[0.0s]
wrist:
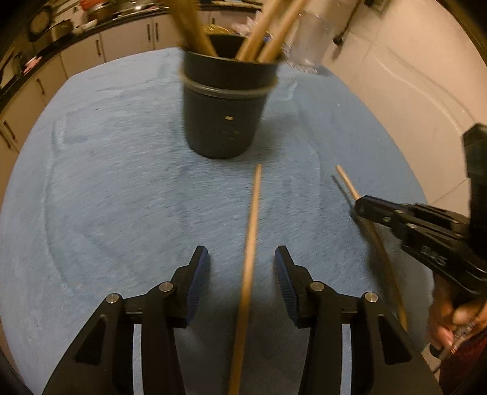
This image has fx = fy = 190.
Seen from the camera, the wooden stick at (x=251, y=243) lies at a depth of 5.6 inches.
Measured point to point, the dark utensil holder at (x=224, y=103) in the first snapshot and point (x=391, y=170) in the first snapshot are 10.8 inches apart.
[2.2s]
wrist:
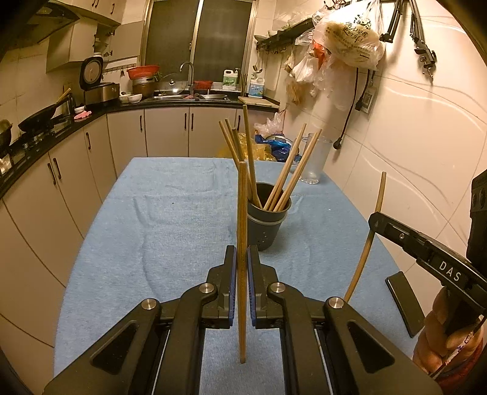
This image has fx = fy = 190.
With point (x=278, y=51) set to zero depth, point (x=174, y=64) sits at 10.3 inches.
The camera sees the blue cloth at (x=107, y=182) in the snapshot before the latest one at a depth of 5.7 inches.
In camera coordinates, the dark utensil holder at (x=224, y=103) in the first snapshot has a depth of 4.7 inches.
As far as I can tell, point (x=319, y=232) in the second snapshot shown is 15.7 inches from the camera.
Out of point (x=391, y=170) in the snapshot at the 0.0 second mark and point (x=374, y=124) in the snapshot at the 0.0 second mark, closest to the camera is point (x=391, y=170) in the snapshot at the 0.0 second mark.
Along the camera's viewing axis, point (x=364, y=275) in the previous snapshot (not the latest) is 5.7 inches out.
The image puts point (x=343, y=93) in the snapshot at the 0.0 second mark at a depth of 12.5 inches.
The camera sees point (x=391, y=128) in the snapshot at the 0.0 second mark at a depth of 14.9 inches.
